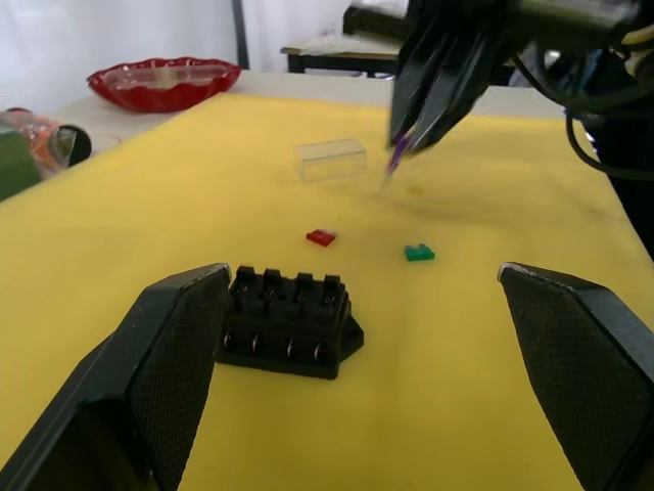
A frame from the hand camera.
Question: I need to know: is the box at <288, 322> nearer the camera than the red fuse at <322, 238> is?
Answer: yes

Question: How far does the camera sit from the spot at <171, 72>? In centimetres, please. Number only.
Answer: 66.4

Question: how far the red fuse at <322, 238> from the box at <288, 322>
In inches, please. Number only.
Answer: 4.1

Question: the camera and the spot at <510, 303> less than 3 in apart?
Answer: no

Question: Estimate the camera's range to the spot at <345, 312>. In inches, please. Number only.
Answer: 8.2

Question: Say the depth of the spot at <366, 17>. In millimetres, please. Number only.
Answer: 197

